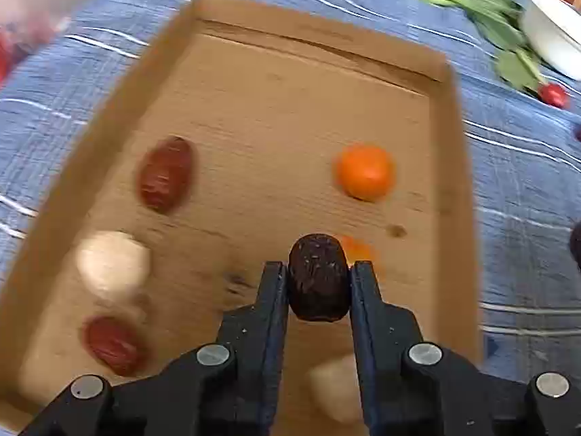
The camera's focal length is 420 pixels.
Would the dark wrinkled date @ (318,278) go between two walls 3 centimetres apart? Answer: Yes.
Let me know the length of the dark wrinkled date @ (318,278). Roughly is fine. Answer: 3 centimetres.
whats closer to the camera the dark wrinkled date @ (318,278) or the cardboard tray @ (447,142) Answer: The dark wrinkled date.
